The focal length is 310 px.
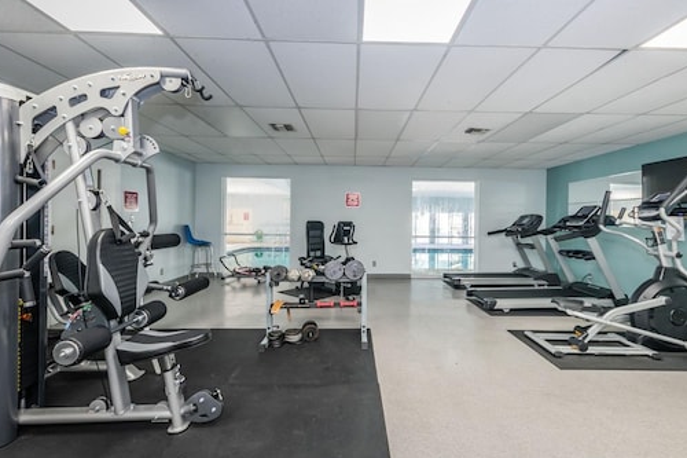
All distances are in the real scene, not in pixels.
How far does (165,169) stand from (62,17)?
13.0 feet

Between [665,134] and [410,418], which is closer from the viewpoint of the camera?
[410,418]

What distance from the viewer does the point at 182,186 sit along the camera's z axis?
637cm

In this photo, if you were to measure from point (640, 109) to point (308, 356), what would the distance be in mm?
4179

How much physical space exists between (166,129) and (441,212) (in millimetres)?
5729

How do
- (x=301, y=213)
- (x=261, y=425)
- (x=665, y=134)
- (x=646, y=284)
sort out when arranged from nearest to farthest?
(x=261, y=425) → (x=646, y=284) → (x=665, y=134) → (x=301, y=213)

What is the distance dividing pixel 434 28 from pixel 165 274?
5665mm

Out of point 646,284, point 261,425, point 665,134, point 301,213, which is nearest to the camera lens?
point 261,425

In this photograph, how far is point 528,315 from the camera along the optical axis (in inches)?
158

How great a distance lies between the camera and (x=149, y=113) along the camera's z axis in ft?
12.3

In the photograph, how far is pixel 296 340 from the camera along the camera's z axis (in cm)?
304

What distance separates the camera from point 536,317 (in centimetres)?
396

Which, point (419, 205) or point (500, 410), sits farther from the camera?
point (419, 205)

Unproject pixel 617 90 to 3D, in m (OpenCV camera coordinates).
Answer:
(2.49, -1.25, 2.67)

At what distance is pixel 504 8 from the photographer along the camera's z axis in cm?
176

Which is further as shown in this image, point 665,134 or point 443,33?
point 665,134

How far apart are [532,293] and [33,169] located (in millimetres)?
5697

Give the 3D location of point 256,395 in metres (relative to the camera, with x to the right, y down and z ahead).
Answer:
(-0.58, 1.13, 2.10)

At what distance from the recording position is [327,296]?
3.91m

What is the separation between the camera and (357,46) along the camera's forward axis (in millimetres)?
2198

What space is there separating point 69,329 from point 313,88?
2.48 meters

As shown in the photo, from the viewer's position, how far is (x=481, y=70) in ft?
8.09

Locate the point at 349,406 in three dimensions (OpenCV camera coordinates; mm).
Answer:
(49, 1130, 1930)
